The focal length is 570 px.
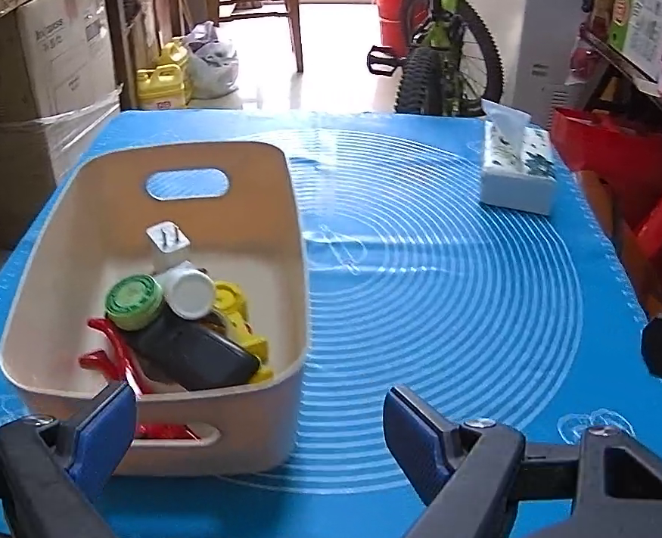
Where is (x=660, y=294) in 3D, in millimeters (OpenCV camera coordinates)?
(622, 49, 935)

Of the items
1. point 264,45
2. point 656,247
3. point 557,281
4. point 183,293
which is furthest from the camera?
point 264,45

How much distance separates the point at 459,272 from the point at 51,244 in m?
0.390

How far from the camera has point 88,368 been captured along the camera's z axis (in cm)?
44.8

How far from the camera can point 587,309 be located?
0.532 m

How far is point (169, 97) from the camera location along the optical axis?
5.465 ft

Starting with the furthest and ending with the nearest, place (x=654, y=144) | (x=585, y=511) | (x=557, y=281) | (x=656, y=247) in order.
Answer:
(x=654, y=144)
(x=656, y=247)
(x=557, y=281)
(x=585, y=511)

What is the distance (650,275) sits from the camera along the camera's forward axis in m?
0.921

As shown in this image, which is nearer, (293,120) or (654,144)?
(293,120)

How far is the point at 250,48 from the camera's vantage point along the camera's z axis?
2.416 metres

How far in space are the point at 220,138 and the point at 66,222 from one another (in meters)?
0.370

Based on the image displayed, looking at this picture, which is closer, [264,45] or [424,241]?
[424,241]

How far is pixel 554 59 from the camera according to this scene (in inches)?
61.52

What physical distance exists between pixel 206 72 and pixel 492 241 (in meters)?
1.626

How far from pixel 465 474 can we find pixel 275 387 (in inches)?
9.33

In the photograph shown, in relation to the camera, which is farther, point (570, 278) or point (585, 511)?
point (570, 278)

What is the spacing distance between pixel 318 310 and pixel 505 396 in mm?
187

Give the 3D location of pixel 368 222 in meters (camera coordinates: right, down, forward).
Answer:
(0.042, -0.052, 0.634)

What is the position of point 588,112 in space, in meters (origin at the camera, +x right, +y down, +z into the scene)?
(0.696, -0.409, 1.359)

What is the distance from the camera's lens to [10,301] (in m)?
0.515

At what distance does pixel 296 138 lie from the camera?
782 millimetres

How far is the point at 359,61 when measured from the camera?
7.689ft

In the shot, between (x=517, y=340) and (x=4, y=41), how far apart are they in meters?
1.066
